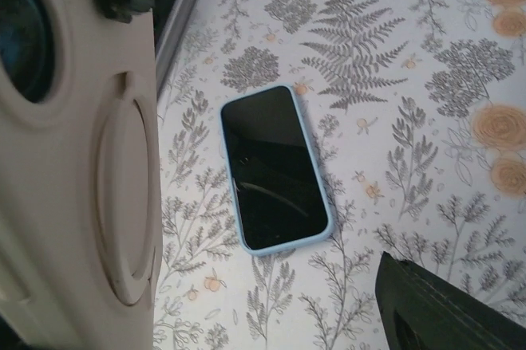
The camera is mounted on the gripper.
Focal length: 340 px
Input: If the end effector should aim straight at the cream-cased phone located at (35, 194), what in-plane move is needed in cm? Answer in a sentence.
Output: Lining up the fingers on the cream-cased phone located at (35, 194) means moving them 3.2 cm left and 4.6 cm up.
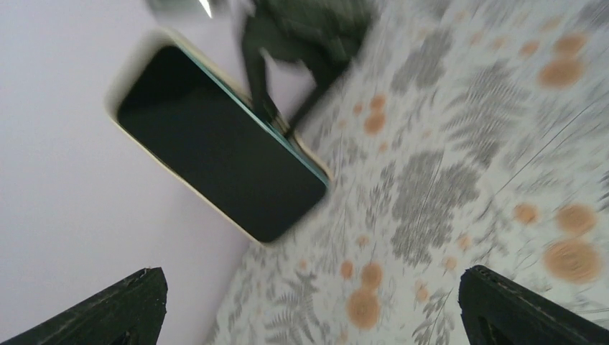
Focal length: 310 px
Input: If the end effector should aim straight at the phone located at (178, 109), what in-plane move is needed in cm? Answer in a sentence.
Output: Lining up the fingers on the phone located at (178, 109) means moving them 8.5 cm left and 2.4 cm up.
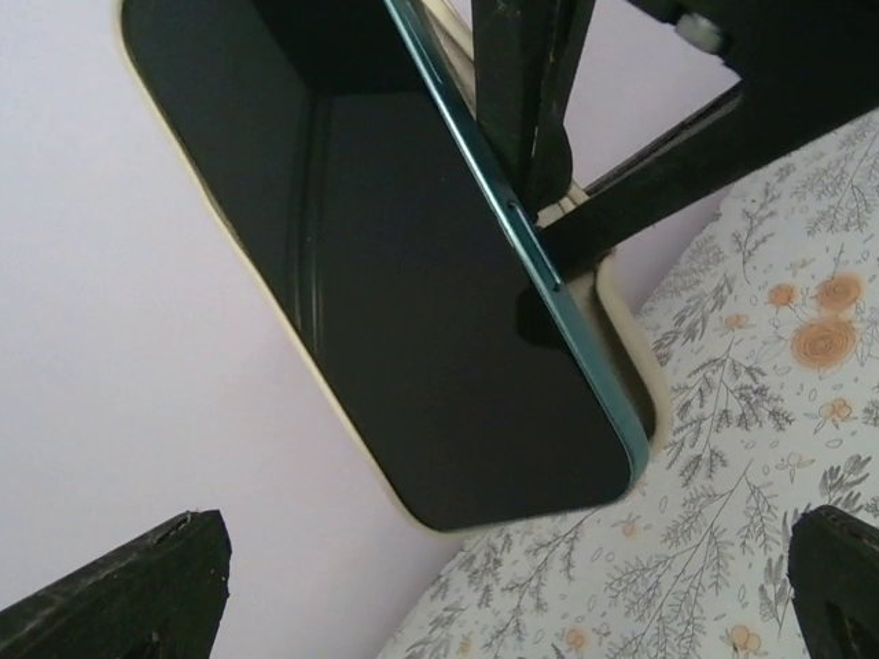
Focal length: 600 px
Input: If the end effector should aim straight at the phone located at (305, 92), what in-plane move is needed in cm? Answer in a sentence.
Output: Lining up the fingers on the phone located at (305, 92) means moving them 4.0 cm left and 6.4 cm up.
